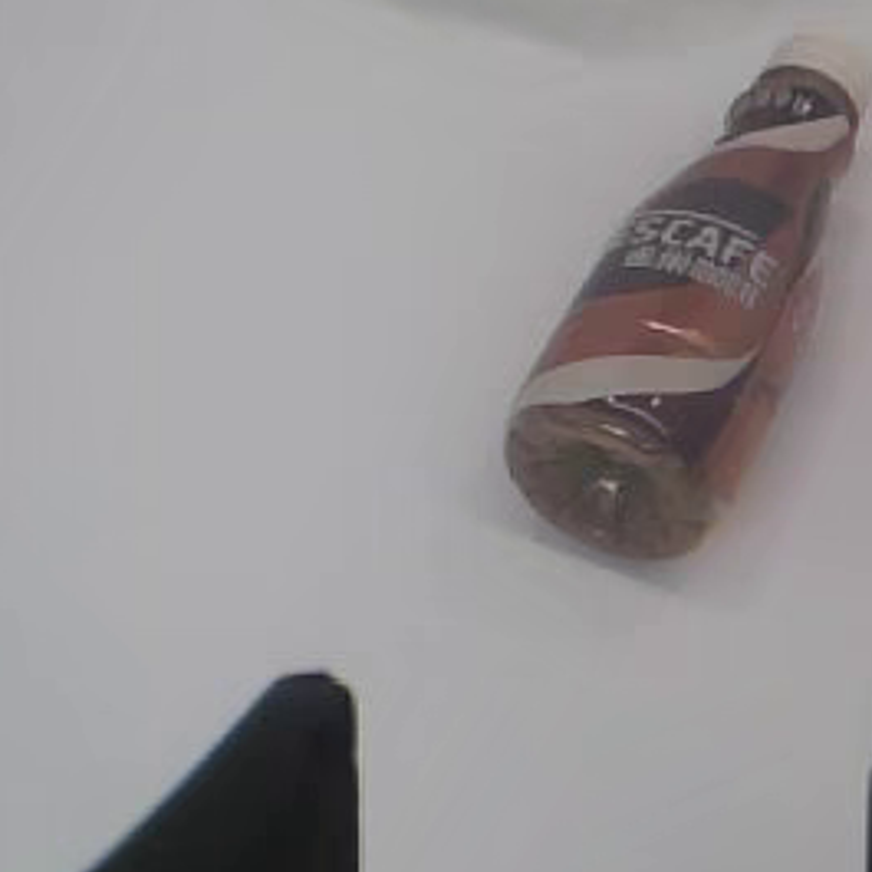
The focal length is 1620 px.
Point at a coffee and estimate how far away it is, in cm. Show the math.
Pixel: (679, 324)
Edge pixels: (606, 247), (799, 354)
Span in pixels = sqrt((799 - 606)^2 + (354 - 247)^2) = 221 px
Physical span ≈ 5.6 cm
Distance = focal length * physical span / span in pixels = 1620 * 5.6 / 221 = 41.0 cm
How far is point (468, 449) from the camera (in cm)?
43.3
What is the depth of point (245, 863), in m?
0.090
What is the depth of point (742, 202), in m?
0.411
